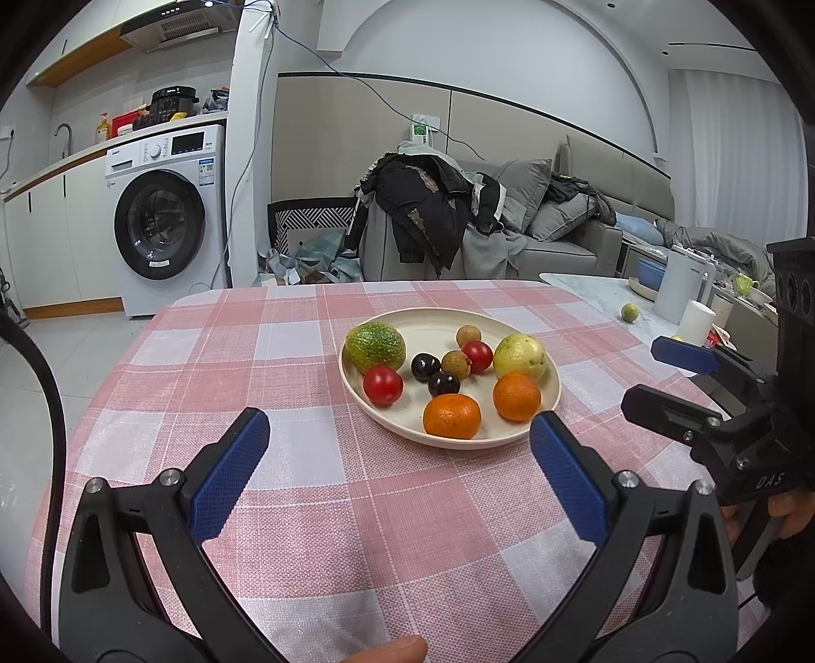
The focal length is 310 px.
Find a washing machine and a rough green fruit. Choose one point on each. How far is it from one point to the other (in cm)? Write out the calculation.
Washing machine: at (163, 225), depth ≈ 110.4 cm
Rough green fruit: at (376, 348), depth ≈ 24.6 cm
Offset in the image plane ≈ 116.5 cm
Depth offset = 110.4 − 24.6 = 85.8 cm
Distance = √(offset in the image plane² + depth offset²) = √(116.5² + 85.8²) = 144.7 cm
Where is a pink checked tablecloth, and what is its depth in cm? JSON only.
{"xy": [306, 357], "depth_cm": 29.2}
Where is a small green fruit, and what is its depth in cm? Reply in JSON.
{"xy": [630, 312], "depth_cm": 61.6}
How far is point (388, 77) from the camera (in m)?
1.390
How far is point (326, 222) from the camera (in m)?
1.678
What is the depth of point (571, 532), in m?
0.138
